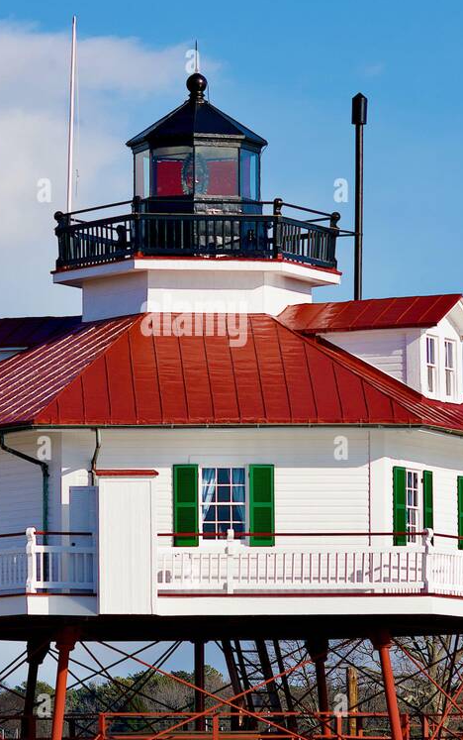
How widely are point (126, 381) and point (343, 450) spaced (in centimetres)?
434

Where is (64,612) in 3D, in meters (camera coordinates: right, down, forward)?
(-3.01, 4.37, 38.87)

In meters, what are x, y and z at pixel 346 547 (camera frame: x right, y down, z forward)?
(2.16, 3.33, 40.55)

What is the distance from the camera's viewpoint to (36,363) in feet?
146

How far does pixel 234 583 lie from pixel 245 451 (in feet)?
9.28

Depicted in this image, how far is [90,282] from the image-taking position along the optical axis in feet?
150

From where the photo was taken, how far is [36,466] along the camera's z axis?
41069mm

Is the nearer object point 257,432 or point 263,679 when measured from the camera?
point 257,432

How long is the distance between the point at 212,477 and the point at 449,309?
659 centimetres

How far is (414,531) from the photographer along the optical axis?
40477mm

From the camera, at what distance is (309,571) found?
39.5 m

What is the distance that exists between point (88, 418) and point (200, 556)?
3.30 m

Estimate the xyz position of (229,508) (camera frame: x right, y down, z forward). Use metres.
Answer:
(-0.05, 2.61, 40.60)

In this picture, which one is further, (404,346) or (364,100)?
(364,100)

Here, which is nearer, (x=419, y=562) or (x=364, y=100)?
(x=419, y=562)

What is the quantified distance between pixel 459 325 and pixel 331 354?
11.4ft

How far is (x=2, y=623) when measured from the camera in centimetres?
4134

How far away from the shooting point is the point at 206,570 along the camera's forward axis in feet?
129

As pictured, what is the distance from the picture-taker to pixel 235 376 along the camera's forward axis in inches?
1635

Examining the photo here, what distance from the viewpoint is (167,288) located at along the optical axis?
4423cm

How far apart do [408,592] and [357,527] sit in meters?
1.92
